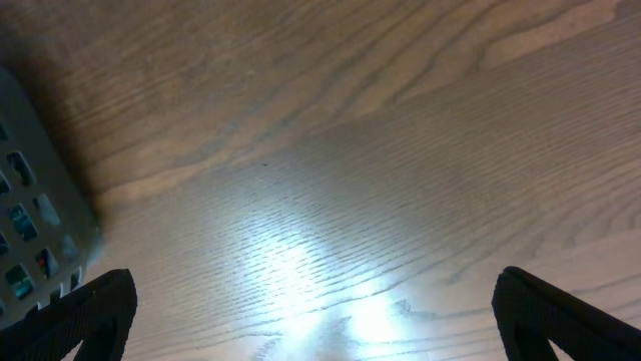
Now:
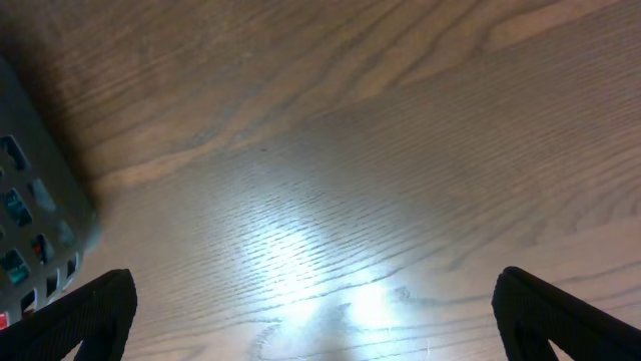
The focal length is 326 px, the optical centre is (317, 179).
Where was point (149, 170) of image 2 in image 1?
[153, 185]
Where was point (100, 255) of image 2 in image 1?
[103, 268]
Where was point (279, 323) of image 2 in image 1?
[280, 336]
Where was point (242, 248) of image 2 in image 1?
[244, 261]
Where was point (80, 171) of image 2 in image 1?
[85, 186]
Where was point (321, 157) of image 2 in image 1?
[321, 172]
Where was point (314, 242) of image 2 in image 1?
[316, 255]
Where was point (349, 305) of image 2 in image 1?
[349, 318]
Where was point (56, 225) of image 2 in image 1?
[60, 239]
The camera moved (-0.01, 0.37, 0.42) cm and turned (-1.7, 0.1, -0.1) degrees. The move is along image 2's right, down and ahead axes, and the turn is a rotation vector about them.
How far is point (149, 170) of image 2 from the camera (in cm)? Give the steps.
Match in image 1: (153, 185)
Lens distortion: small
Corrected for the turn = (153, 185) rotated by (1.7, -0.1, 0.1) degrees = (152, 175)
Disparity in y = 175 − 170 = 5 px, too small to triangulate
Depth by eye ≈ 28.8 cm
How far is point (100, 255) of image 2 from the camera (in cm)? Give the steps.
Match in image 1: (103, 268)
Lens distortion: small
Corrected for the turn = (103, 268) rotated by (1.7, -0.1, 0.1) degrees = (104, 257)
Disparity in x = 104 − 100 = 4 px, too small to triangulate
Depth by eye ≈ 31.5 cm
